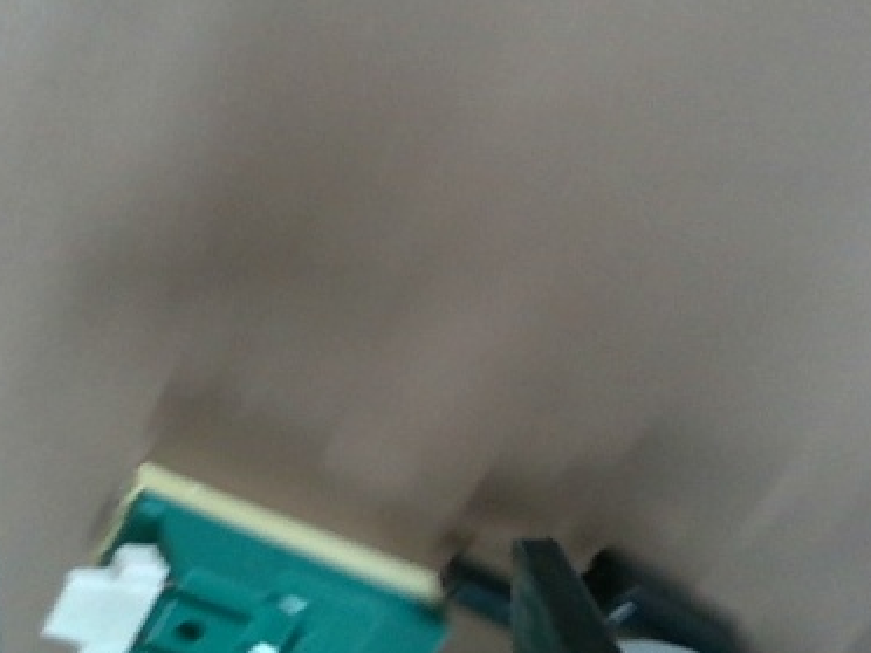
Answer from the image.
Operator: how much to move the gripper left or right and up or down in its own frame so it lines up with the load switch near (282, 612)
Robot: 0.2 centimetres to the right, 7.5 centimetres down.
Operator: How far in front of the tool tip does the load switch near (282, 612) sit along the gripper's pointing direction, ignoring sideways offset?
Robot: Approximately 12.2 centimetres.
